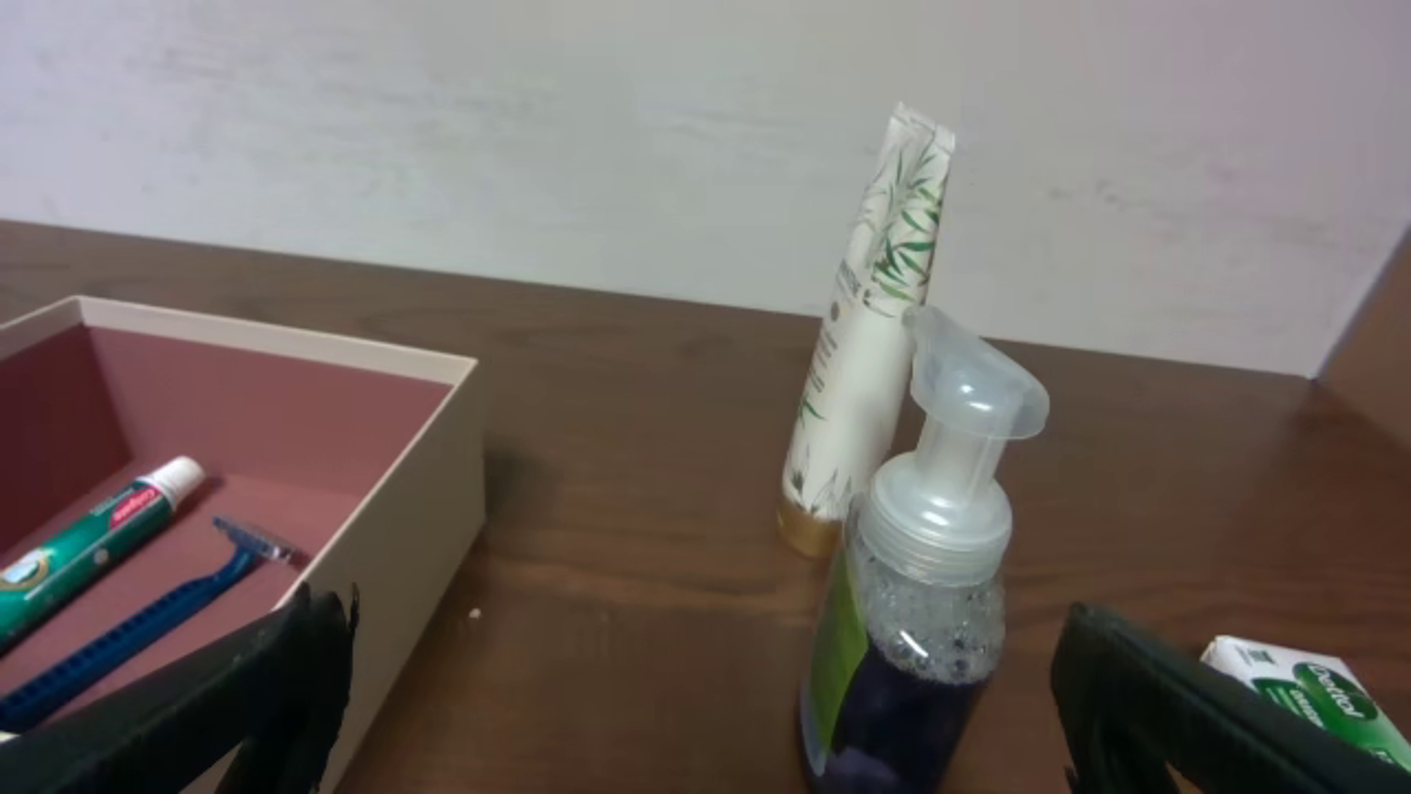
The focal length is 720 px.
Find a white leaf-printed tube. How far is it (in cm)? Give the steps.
Location: (845, 422)
Opposite edges: (808, 554), (930, 121)
Apparent span = sqrt((930 - 808)**2 + (554 - 121)**2) = 450 px
Physical span ~ 20.4 cm
Depth = focal length * physical span / apparent span = 720 * 20.4 / 450 = 32.6 cm
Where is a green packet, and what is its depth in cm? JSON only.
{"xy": [1306, 680], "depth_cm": 28.4}
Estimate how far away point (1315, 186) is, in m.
0.54
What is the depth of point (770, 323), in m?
0.59
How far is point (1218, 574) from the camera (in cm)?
37.9
